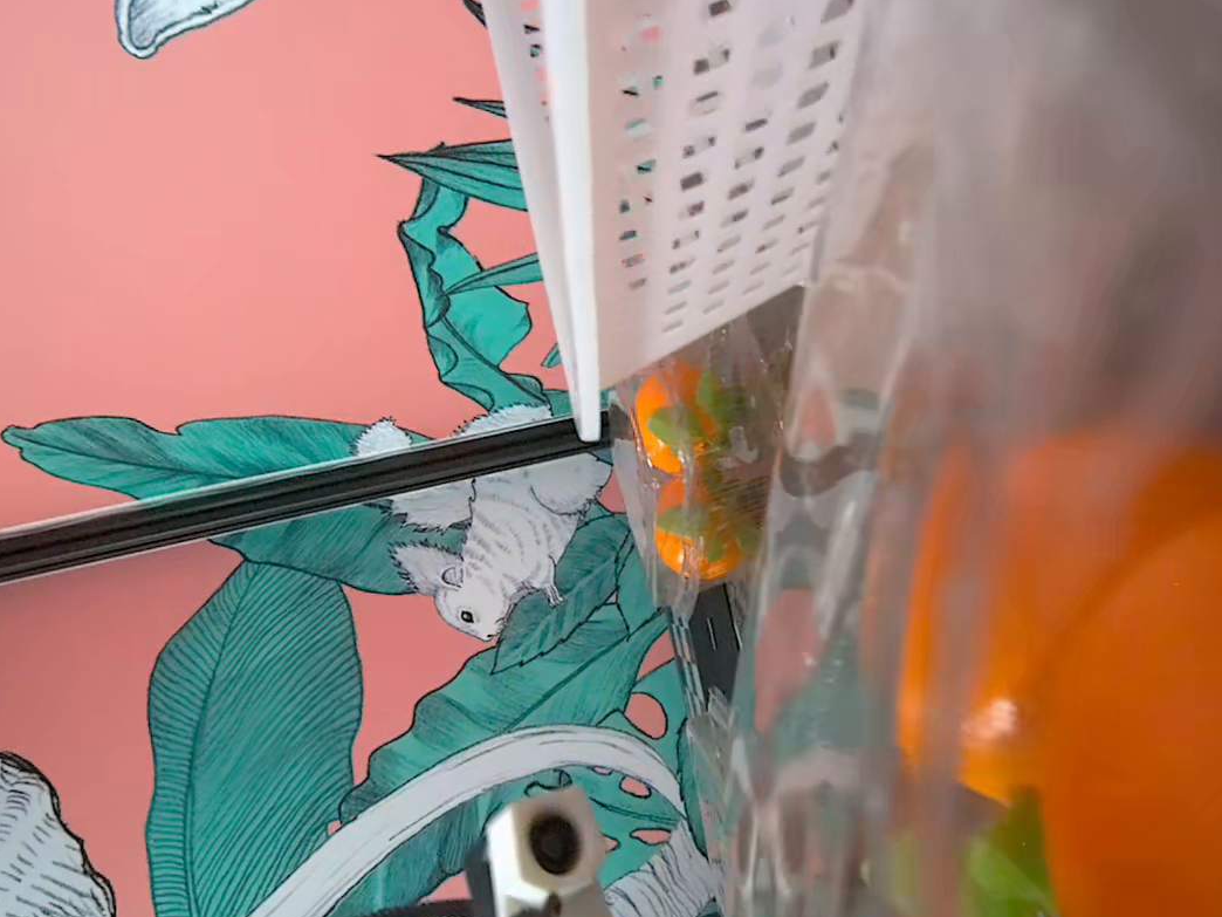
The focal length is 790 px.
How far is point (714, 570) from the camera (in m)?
0.455
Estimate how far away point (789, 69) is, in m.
0.155
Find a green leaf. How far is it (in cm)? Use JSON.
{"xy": [259, 676], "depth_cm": 75.4}
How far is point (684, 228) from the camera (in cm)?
18.5
